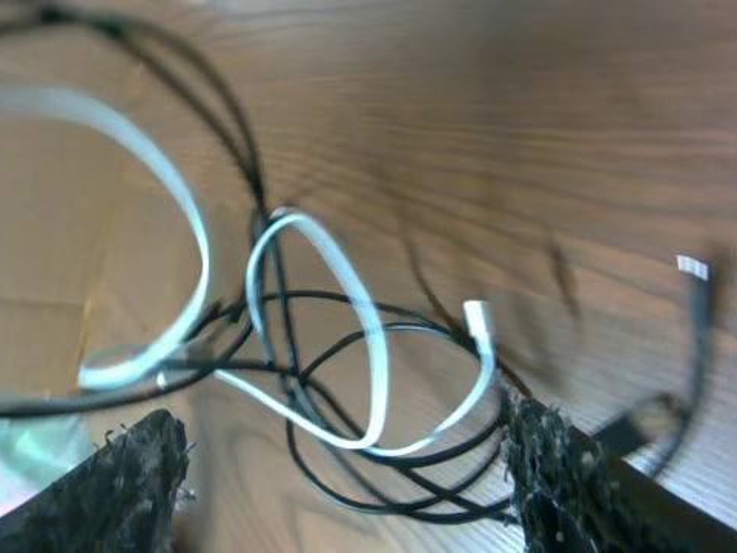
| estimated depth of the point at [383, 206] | 366 mm |
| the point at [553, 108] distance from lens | 277 mm |
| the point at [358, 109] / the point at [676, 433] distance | 303 mm |
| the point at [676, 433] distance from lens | 218 mm |
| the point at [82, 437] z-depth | 985 mm |
